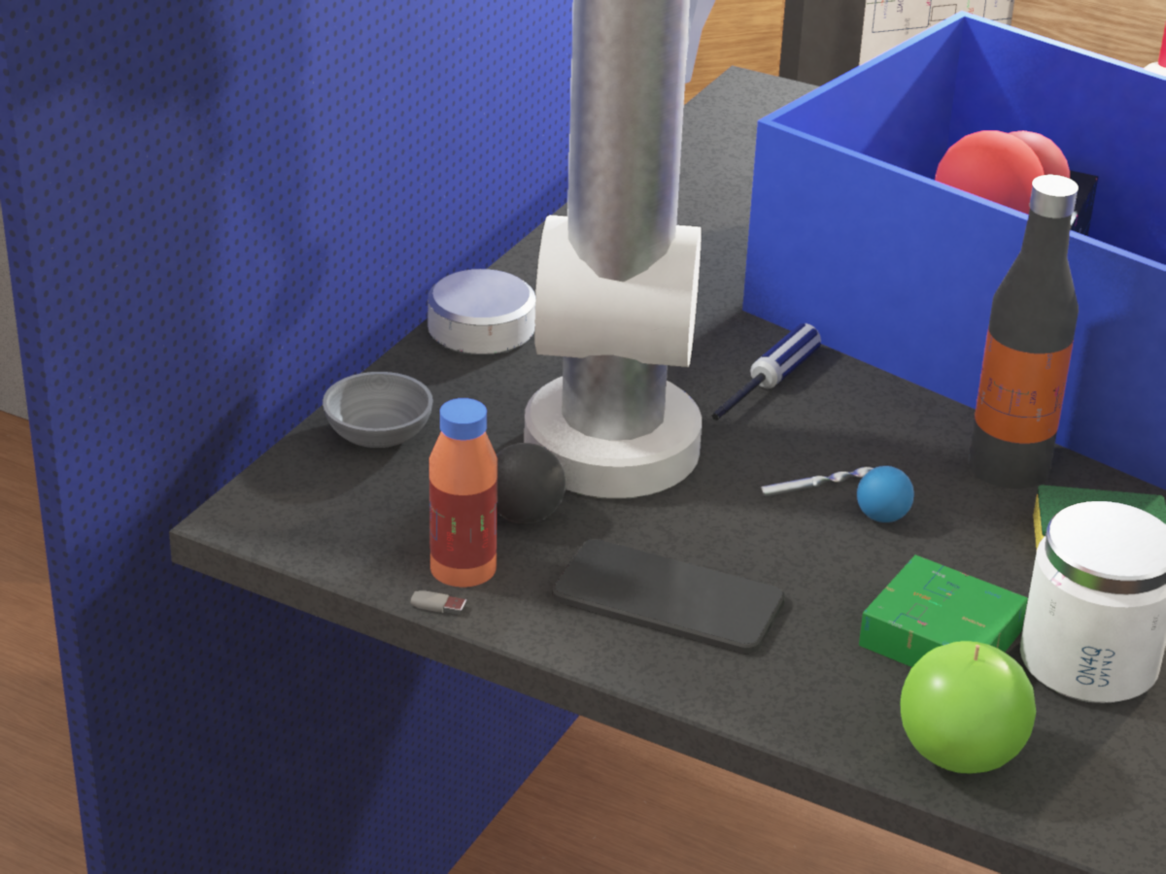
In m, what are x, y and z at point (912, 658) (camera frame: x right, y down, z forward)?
(0.213, 0.143, 1.432)

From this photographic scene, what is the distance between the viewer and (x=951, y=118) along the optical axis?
1.96 meters

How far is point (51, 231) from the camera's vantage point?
146.8 centimetres

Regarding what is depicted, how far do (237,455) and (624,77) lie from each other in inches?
20.27

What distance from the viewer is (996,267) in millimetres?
1631

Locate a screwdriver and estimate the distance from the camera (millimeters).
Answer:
[776, 363], 1703 millimeters

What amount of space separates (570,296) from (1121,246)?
2.010 feet

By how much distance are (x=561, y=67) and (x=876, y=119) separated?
358mm

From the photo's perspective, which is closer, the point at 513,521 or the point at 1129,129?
the point at 513,521

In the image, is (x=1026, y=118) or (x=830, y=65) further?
(x=830, y=65)

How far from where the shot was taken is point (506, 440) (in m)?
1.64

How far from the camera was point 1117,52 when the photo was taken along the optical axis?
13.598ft

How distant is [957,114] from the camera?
6.411ft

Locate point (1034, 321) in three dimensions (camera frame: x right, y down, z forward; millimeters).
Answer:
(312, -80, 1534)

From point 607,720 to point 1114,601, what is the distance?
32.6 centimetres

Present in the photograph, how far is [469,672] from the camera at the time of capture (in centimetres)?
146.1

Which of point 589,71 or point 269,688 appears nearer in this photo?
point 589,71

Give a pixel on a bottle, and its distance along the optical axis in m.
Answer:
(462, 497), 1.453 m

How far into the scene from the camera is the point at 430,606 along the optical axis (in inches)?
57.75
